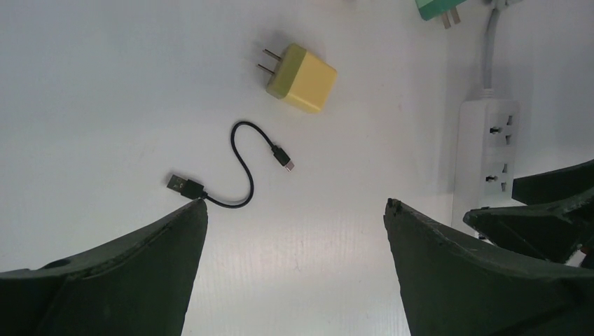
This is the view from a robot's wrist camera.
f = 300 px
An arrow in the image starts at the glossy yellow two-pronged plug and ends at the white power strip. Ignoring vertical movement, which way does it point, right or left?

Right.

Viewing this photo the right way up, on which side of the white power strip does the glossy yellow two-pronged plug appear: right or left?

Left.

